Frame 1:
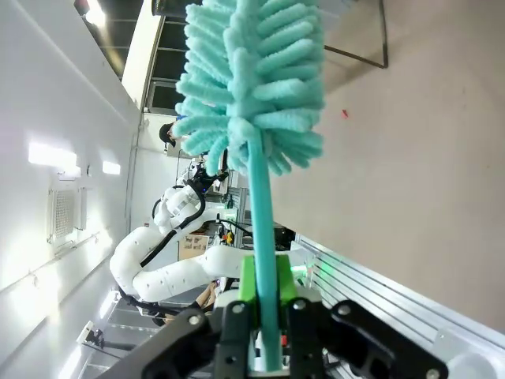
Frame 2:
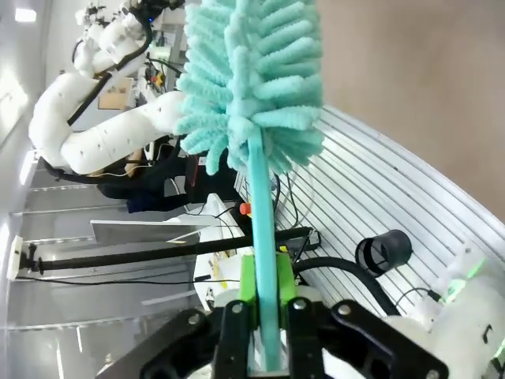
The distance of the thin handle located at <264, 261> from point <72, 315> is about 300 centimeters.
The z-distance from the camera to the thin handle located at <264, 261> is 13 centimeters.
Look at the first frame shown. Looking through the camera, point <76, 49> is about 228 centimeters away.
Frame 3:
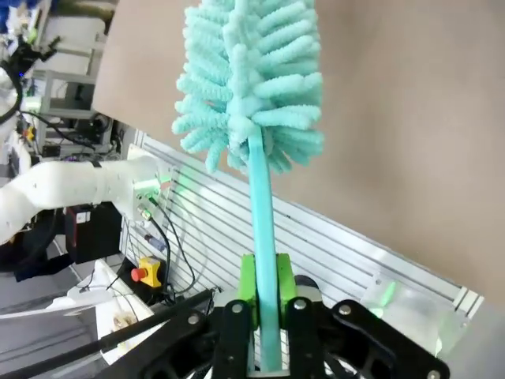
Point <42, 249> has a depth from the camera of 207 centimeters.
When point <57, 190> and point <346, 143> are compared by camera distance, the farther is point <57, 190>.
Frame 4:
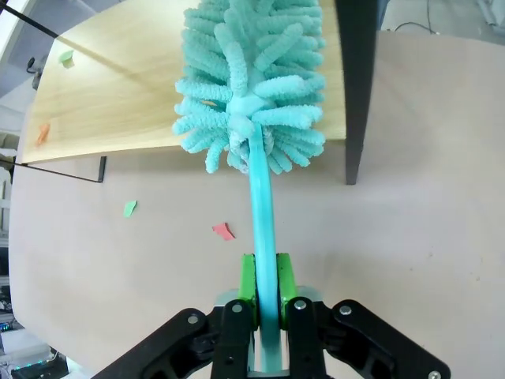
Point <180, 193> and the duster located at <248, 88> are 28 centimeters apart.
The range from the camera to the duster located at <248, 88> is 13 centimeters.
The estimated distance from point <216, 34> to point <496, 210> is 36 centimeters.
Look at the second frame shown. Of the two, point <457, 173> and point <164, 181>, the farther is point <164, 181>.
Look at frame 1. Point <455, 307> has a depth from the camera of 28 centimeters.
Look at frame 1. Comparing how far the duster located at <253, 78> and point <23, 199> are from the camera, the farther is point <23, 199>.
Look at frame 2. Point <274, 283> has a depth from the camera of 13 centimeters.
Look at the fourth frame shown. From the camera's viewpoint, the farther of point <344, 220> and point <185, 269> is point <185, 269>.
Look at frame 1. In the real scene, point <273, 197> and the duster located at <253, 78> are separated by 98 centimeters, point to point.
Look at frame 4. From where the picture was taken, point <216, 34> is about 12 centimeters away.
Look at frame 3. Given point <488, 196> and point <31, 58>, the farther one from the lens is point <31, 58>.
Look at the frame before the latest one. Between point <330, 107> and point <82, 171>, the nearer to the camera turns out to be point <330, 107>.
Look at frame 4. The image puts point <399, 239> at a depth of 30 centimeters.
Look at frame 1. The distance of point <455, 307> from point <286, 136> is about 32 centimeters.
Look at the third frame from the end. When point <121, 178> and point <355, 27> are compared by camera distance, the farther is point <121, 178>.
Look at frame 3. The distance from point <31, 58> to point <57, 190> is 41 centimeters.
